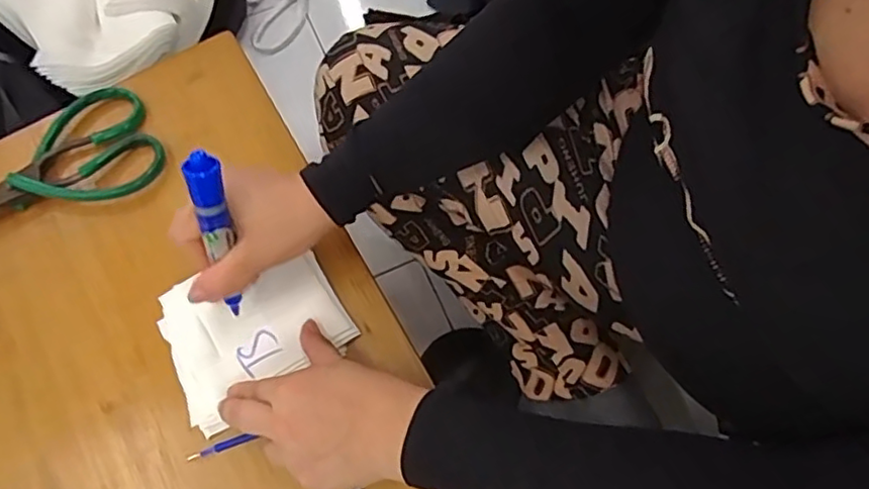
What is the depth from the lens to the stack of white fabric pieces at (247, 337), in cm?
44.4
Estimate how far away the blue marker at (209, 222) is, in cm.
39.0
